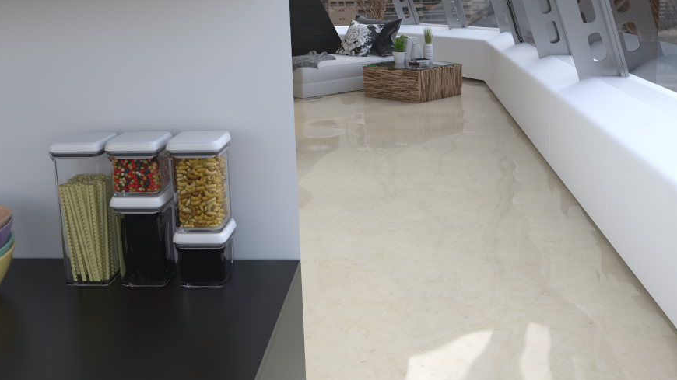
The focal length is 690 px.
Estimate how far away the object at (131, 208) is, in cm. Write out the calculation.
Endpoints: (59, 208), (230, 208)
True size ~ 36.8 cm
Size in the image = 230 - 59 = 171 px
Depth = focal length * true size / size in the image = 690 * 36.8 / 171 = 148.5 cm
